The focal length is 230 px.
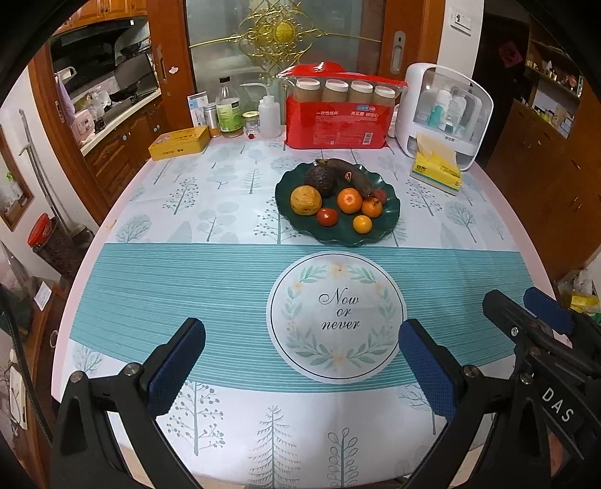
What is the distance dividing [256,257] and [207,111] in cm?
52.9

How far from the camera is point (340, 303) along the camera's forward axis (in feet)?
1.06

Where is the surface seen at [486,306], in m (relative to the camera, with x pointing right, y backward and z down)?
(0.120, -0.110, 0.033)

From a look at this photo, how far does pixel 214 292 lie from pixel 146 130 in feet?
5.91

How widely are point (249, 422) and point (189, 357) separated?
0.679 ft

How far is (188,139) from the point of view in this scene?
1.794 ft

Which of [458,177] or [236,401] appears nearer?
[236,401]

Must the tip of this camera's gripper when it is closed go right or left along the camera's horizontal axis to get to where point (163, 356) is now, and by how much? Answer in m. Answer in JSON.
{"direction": "left", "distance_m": 0.054}

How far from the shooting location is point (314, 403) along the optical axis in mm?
242

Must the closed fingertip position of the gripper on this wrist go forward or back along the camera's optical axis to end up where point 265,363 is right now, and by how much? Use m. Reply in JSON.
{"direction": "forward", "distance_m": 0.141}

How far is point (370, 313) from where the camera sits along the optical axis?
0.31 m

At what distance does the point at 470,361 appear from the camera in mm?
256

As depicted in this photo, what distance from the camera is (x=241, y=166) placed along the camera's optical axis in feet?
1.72

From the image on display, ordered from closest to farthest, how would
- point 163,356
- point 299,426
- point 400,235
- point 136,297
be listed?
point 163,356, point 299,426, point 136,297, point 400,235

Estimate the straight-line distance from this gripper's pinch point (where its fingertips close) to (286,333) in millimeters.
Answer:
181

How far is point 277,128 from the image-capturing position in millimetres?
605

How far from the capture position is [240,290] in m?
0.33

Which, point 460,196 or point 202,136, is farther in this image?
point 202,136

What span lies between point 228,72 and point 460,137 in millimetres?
730

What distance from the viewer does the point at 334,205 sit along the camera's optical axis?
42.8 centimetres

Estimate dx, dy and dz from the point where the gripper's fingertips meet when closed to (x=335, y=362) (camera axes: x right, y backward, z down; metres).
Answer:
(0.047, -0.143, 0.103)

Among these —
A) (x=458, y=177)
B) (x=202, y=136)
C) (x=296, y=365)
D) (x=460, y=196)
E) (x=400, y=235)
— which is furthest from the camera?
(x=202, y=136)

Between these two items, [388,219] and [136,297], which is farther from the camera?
[388,219]

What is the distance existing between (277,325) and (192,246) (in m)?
0.21

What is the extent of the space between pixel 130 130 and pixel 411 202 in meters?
1.80

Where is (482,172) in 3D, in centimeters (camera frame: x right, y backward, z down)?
(65.0, -58.7, -29.3)

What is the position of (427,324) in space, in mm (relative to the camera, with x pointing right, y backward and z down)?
(194, -300, 104)
